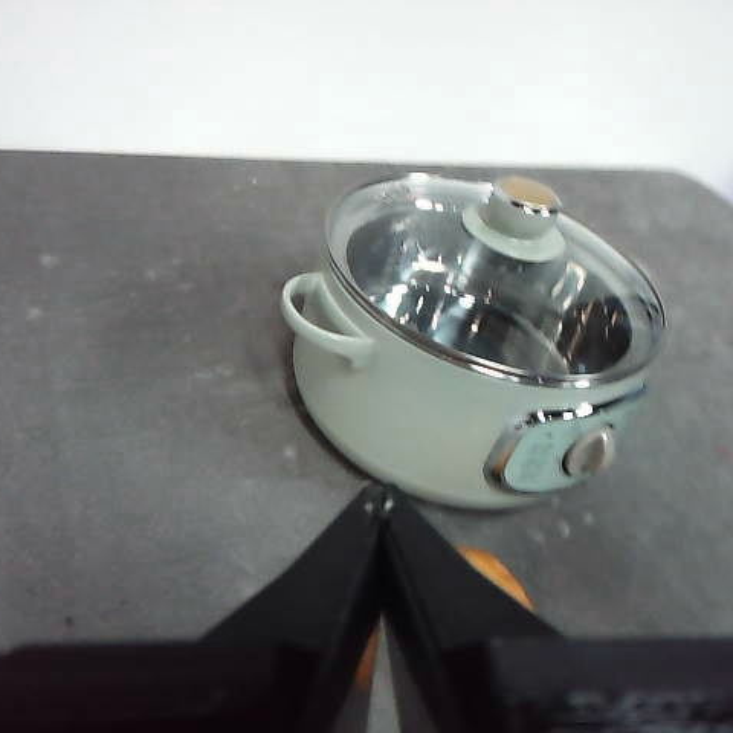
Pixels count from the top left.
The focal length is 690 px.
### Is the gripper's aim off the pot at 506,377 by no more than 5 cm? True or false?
False

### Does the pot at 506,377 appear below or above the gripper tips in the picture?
Above

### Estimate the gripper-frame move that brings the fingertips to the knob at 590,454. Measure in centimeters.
Right: 12.5 cm / down: 12.1 cm / forward: 25.4 cm

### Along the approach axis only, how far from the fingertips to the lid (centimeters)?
34.2 cm

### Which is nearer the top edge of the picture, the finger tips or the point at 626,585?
The finger tips

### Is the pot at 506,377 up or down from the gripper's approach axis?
Down

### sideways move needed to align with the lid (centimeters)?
Right: 6.7 cm

